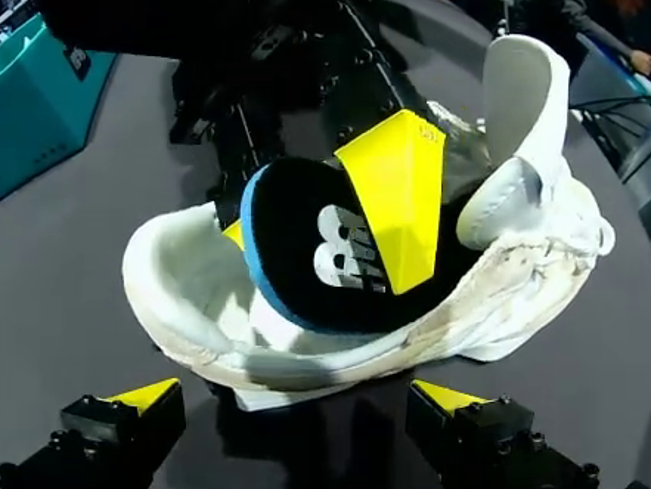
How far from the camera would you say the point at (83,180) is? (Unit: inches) Close to 9.2 inches.
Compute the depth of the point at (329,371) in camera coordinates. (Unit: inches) The point at (329,371) sits about 3.7 inches away.
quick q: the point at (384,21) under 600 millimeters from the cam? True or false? True
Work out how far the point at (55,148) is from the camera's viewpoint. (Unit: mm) 230 millimeters from the camera.
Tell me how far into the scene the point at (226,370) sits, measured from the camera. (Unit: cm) The point at (226,370) sits about 8.5 centimeters away.
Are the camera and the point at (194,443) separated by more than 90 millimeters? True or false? True
